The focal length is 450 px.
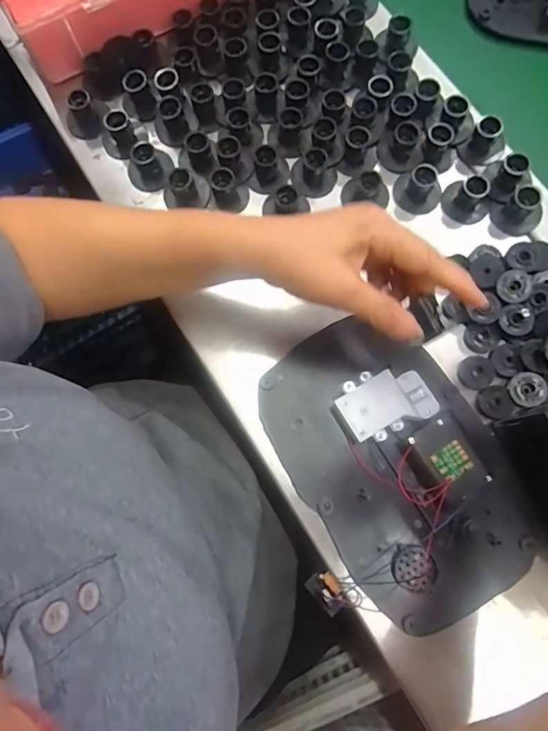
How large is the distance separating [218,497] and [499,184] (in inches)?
14.65

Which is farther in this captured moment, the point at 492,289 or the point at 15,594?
the point at 492,289

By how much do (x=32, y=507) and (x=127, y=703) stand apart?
106 millimetres

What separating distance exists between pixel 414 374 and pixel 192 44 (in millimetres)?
363

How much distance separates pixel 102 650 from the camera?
225mm

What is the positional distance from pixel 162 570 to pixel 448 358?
26.6 cm

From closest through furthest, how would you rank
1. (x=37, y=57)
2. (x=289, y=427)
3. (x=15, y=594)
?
(x=15, y=594)
(x=289, y=427)
(x=37, y=57)

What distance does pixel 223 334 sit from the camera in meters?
0.44

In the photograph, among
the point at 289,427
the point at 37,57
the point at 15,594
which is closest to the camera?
the point at 15,594

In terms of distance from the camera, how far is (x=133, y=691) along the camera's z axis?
22.4 cm

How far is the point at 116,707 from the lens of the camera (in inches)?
8.46

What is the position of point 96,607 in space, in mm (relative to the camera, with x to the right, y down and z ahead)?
(-91, 124, 231)

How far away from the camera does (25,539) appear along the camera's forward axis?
21.5cm

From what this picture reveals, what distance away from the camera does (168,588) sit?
0.852ft

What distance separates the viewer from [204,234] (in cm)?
27.6

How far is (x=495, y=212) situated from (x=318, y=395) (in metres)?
0.23

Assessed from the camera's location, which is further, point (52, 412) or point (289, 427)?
point (289, 427)

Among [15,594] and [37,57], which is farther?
[37,57]

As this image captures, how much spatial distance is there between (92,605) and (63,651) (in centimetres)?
2.4

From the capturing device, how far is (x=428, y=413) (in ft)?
1.09

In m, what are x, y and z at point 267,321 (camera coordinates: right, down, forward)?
(-0.006, -0.043, 0.444)

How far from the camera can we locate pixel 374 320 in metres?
0.27

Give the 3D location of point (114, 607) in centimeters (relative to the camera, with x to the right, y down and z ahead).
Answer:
(-8.5, 12.9, 24.0)
